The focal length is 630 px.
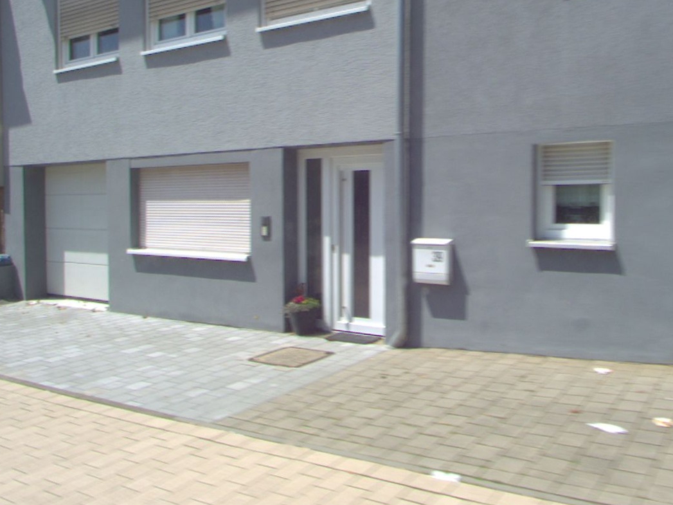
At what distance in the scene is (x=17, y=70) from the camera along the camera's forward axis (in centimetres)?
1059

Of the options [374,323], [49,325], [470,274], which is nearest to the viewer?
[470,274]

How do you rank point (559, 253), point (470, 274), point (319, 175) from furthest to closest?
point (319, 175) > point (470, 274) > point (559, 253)

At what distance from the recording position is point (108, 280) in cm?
1002

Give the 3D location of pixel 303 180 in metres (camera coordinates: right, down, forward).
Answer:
(-0.38, -0.83, 7.53)

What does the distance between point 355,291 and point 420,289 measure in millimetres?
1086

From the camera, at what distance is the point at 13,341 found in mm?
7627

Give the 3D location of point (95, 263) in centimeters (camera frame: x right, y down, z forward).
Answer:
(-376, 15, 1023)

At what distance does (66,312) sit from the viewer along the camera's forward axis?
9.35m

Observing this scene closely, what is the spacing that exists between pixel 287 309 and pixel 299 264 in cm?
60

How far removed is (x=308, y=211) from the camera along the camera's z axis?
750 cm

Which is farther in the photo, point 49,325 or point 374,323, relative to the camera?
point 49,325

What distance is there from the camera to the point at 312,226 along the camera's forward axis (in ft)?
25.2

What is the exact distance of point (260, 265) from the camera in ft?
25.0

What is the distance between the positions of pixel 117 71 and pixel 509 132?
233 inches

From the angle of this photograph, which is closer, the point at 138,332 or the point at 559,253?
the point at 559,253

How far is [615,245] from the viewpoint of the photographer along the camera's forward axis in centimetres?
526

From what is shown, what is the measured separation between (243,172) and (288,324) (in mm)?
1885

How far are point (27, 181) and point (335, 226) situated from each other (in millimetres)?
6077

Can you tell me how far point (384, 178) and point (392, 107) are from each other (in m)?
0.83

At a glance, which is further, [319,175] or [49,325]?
[49,325]

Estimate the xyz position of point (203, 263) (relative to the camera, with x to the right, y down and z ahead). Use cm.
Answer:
(-167, 13, 819)

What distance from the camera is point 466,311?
6015mm
